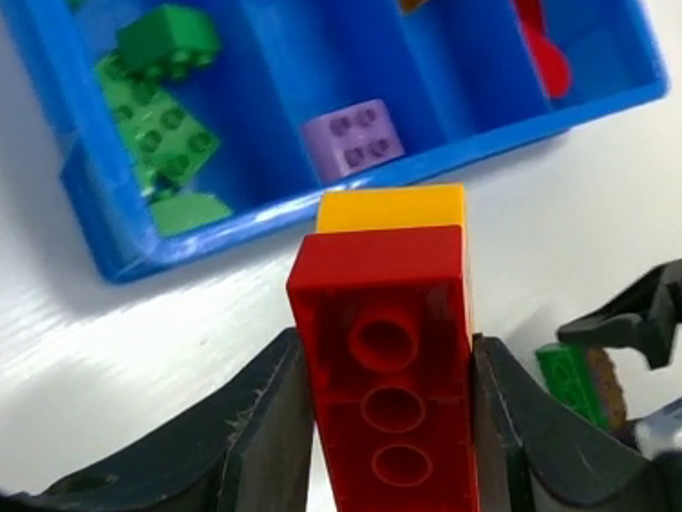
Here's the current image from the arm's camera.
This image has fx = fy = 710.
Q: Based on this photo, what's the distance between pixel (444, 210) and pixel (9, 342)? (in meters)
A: 0.229 meters.
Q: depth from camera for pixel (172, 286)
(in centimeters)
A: 34.1 centimeters.
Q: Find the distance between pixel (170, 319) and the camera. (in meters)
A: 0.338 meters.
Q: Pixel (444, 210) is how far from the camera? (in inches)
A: 5.7 inches.
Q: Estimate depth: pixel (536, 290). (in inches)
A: 17.7 inches.
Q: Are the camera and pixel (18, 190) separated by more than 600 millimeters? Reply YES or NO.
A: NO.
